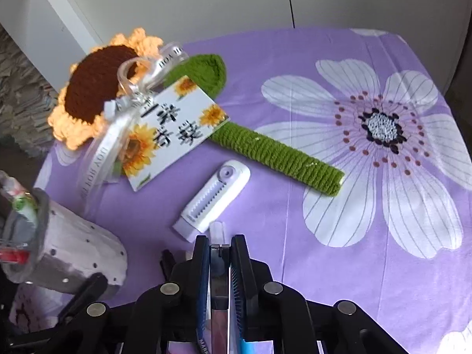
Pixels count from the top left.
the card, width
10.5 centimetres, roughly.

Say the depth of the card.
That's 22.7 centimetres.

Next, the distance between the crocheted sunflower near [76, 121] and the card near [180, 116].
I get 16.6 centimetres.

